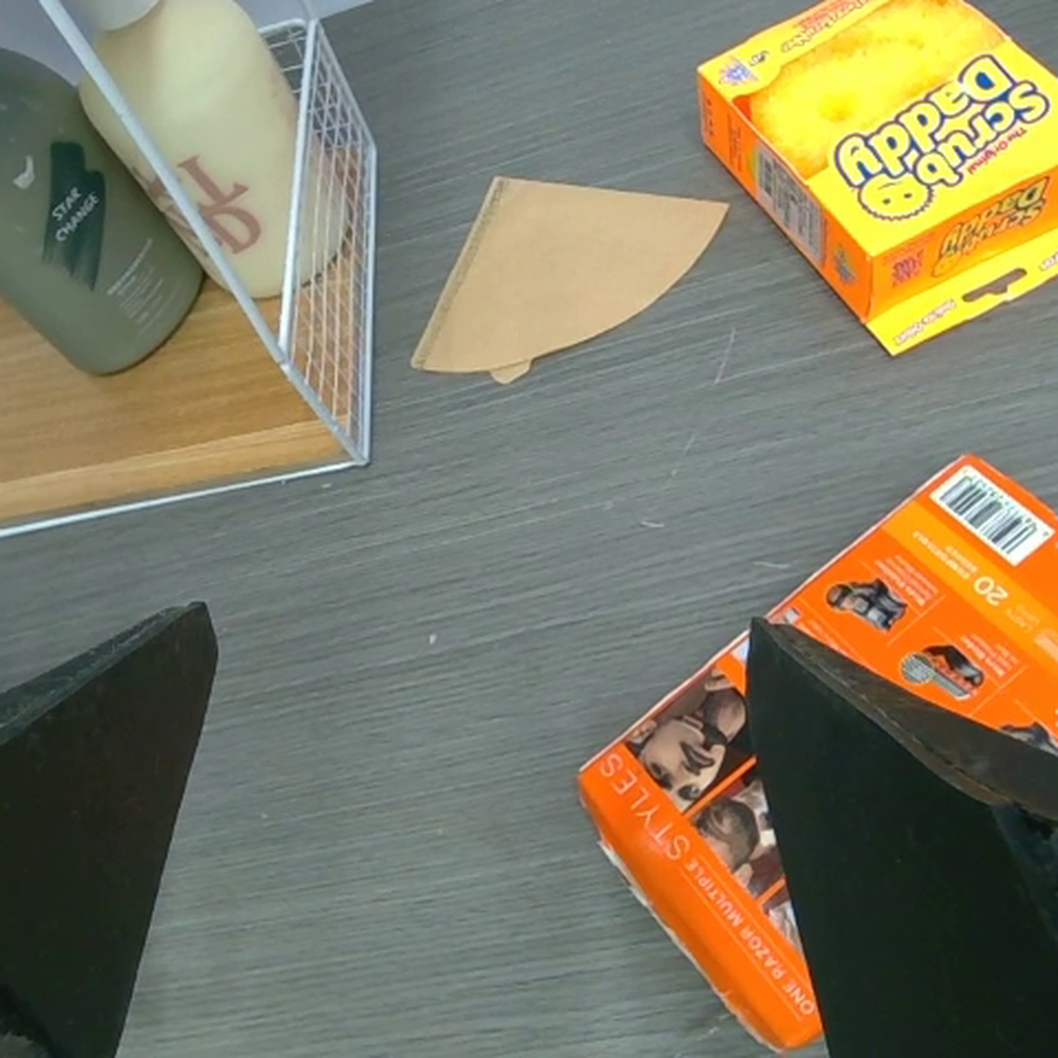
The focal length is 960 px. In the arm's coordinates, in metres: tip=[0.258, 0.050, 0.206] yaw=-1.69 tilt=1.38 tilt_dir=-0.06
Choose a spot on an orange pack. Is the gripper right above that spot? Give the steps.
Orange pack: at (970, 600)
Where the gripper would land: (640, 837)
Gap right in the image ≈ 0.110 m
Gap up in the image ≈ 0.068 m
Image right, in the arm's axes = (cos(yaw), sin(yaw)) = (cos(-1.69), sin(-1.69)) = (-0.119, -0.993)
Image up, in the arm's axes = (-sin(yaw), cos(yaw)) = (0.993, -0.119)
Move = gap right × image right + gap up × image up = 0.110 × (-0.119, -0.993) + 0.068 × (0.993, -0.119) = (0.054, -0.117) m
Target = tip + move = (0.258, 0.050) + (0.054, -0.117) = (0.312, -0.067) m
Distance to move = √(0.054² + (-0.117)²) = 0.129 m
Lined up (within 0.02 m)? 0.129 ≥ 0.02, so no
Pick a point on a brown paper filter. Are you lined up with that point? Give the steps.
Brown paper filter: at (580, 252)
Where the gripper would land: (640, 837)
Gap right in the image ≈ -0.011 m
Gap up in the image ≈ 0.264 m
Image right, in the arm's axes = (cos(yaw), sin(yaw)) = (cos(-1.69), sin(-1.69)) = (-0.119, -0.993)
Image up, in the arm's axes = (-sin(yaw), cos(yaw)) = (0.993, -0.119)
Move = gap right × image right + gap up × image up = -0.011 × (-0.119, -0.993) + 0.264 × (0.993, -0.119) = (0.263, -0.020) m
Target = tip + move = (0.258, 0.050) + (0.263, -0.020) = (0.521, 0.030) m
Distance to move = √(0.263² + (-0.020)²) = 0.264 m
Lined up (within 0.02 m)? 0.264 ≥ 0.02, so no
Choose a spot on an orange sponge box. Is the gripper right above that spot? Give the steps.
Orange sponge box: at (911, 144)
Where the gripper would land: (640, 837)
Gap right in the image ≈ 0.125 m
Gap up in the image ≈ 0.248 m
Image right, in the arm's axes = (cos(yaw), sin(yaw)) = (cos(-1.69), sin(-1.69)) = (-0.119, -0.993)
Image up, in the arm's axes = (-sin(yaw), cos(yaw)) = (0.993, -0.119)
Move = gap right × image right + gap up × image up = 0.125 × (-0.119, -0.993) + 0.248 × (0.993, -0.119) = (0.231, -0.154) m
Target = tip + move = (0.258, 0.050) + (0.231, -0.154) = (0.489, -0.104) m
Distance to move = √(0.231² + (-0.154)²) = 0.278 m
Lined up (within 0.02 m)? 0.278 ≥ 0.02, so no
